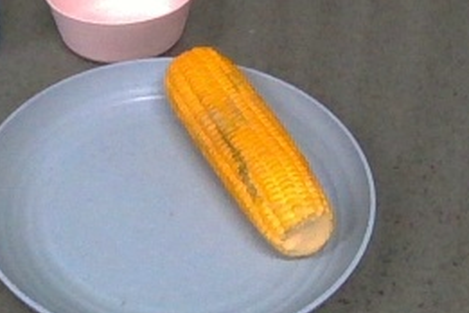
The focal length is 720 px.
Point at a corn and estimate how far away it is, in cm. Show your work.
Pixel: (236, 130)
Edge pixels: (218, 174), (284, 127)
Size in the image = √((284 - 218)² + (174 - 127)²) = 81 px
Real size ≈ 4.6 cm
Distance from the camera = focal length · real size / size in the image = 720 · 4.6 / 81 = 40.9 cm
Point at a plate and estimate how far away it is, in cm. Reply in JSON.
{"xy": [105, 220], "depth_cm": 41.1}
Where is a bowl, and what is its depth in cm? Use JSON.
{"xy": [121, 0], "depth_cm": 60.8}
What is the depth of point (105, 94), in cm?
48.9
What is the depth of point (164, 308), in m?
0.362
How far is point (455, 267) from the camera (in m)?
0.384
